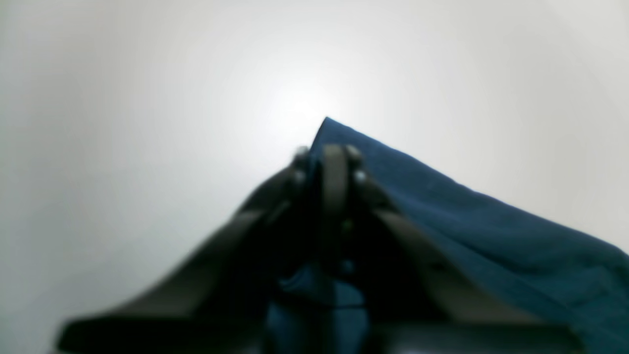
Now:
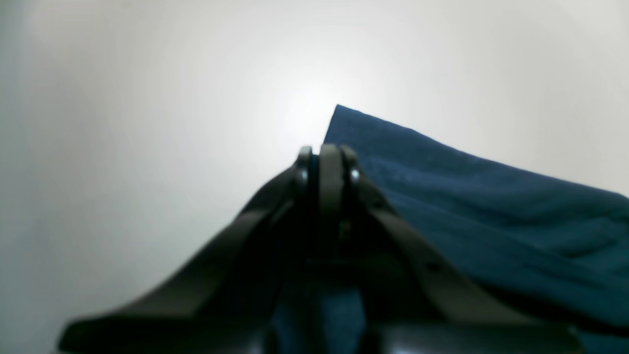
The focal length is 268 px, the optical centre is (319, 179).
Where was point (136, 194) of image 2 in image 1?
[38, 223]
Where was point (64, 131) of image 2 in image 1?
out of view
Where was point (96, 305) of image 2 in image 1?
out of view
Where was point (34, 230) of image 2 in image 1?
out of view
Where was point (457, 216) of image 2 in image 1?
hidden
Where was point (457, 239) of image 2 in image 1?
hidden
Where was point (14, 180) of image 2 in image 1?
out of view
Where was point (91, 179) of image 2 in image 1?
out of view
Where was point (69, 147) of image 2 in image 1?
out of view
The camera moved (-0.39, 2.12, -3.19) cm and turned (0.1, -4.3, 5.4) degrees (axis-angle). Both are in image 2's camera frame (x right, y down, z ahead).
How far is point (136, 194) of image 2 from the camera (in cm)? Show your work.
Match in image 1: (38, 223)
Lens distortion: too large to triangulate
Estimated depth ≈ 15.2 cm
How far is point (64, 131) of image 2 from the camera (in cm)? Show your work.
Match in image 1: out of view, so can't triangulate
Estimated depth ≈ 15.8 cm
